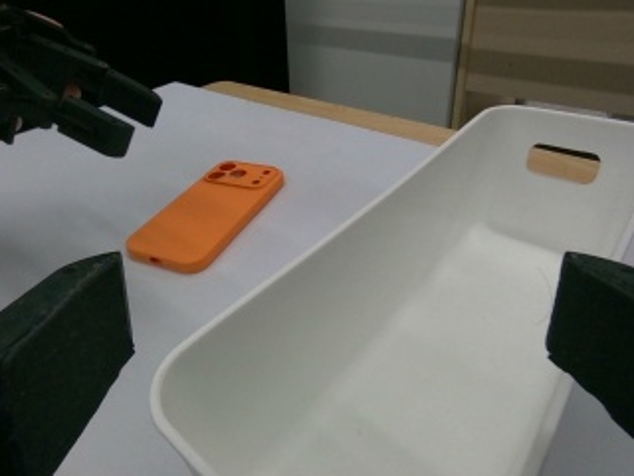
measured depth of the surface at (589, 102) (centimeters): 127.5
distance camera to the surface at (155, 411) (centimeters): 11.7
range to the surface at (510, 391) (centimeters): 21.8
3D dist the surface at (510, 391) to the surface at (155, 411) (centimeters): 17.5
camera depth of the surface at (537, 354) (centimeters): 23.6
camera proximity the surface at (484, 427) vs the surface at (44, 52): surface at (484, 427)
